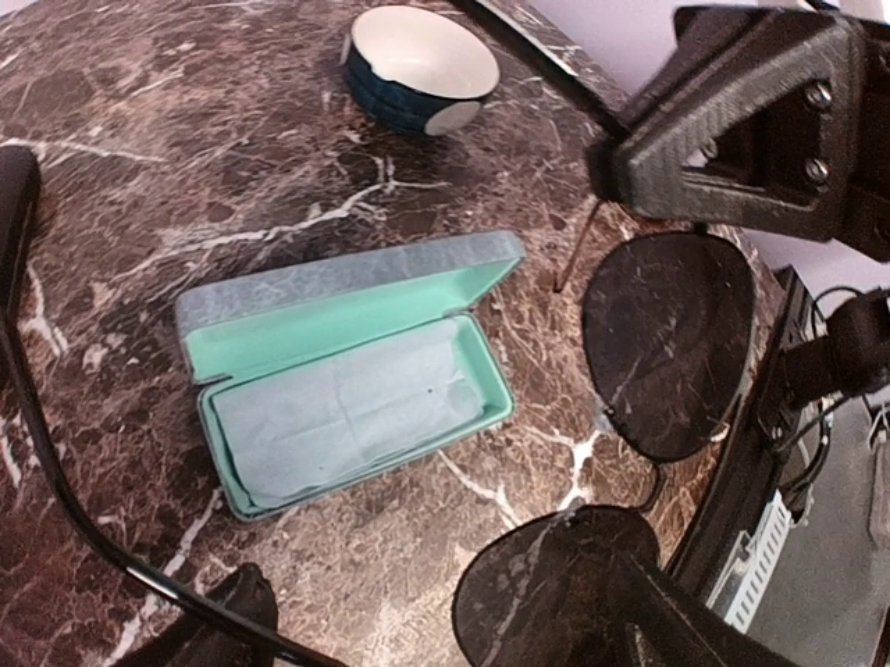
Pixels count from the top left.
required lateral move for the bowl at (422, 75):
left
distance camera to the bowl:
29.8 centimeters
